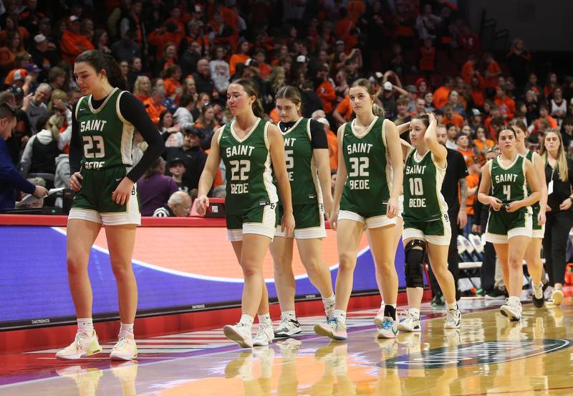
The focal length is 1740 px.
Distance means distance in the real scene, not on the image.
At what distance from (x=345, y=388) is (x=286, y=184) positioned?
15.2ft

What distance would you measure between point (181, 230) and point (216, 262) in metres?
0.67

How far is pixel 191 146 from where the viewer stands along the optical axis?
2466 cm

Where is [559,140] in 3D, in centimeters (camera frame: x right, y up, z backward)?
(366, 77, -2334)

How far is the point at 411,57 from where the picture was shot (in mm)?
48062

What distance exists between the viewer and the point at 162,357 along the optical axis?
12.6m

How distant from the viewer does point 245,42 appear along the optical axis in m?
35.4

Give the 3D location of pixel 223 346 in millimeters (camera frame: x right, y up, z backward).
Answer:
(-517, -1206, -14203)

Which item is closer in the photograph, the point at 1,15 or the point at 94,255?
the point at 94,255

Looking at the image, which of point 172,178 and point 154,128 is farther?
point 172,178

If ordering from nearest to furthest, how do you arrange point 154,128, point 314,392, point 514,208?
point 314,392
point 154,128
point 514,208

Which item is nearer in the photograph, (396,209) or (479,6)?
(396,209)

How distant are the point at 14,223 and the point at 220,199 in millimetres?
5156

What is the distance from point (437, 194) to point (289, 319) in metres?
2.13

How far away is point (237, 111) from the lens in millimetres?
13664

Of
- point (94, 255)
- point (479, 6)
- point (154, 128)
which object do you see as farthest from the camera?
point (479, 6)

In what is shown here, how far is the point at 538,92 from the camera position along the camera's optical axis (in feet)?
156

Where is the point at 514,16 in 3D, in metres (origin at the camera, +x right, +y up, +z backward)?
(7.22, 5.73, -55.16)

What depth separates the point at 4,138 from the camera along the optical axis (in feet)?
55.9

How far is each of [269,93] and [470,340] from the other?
1837cm

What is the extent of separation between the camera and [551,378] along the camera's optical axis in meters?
9.73

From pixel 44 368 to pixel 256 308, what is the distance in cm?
220

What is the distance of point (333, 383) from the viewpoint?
9.75m
